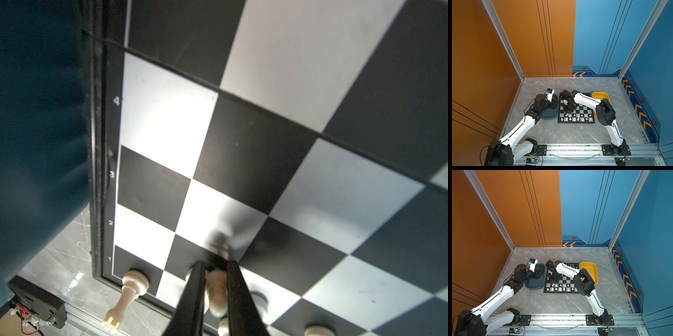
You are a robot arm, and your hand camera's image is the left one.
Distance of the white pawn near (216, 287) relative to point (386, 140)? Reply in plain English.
Straight line: 8.8 cm.
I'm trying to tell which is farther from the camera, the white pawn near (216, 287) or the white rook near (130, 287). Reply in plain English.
It's the white rook.
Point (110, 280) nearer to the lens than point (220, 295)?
No
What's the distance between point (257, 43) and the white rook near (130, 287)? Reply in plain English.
About 14.3 cm, straight-line.
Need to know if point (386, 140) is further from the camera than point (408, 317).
No
